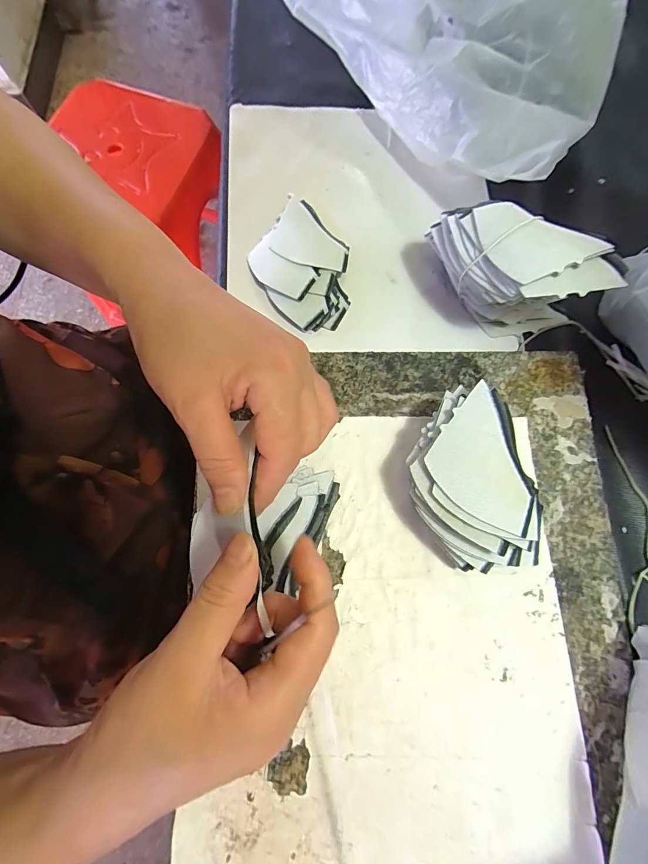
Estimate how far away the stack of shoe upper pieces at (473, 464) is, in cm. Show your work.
Edges: (447, 391), (511, 567)
Physical size ≈ 12.5 cm
Apparent size = √((511 − 447)² + (567 − 391)²) = 187 px
Focal length ≈ 380 px
Depth = focal length × physical size / apparent size = 380 × 12.5 / 187 = 25.4 cm
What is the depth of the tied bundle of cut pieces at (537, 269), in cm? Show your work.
Edges: (445, 272), (621, 272)
Physical size ≈ 14.0 cm
Apparent size = 621 − 445 = 176 px
Depth = focal length × physical size / apparent size = 380 × 14.0 / 176 = 30.2 cm
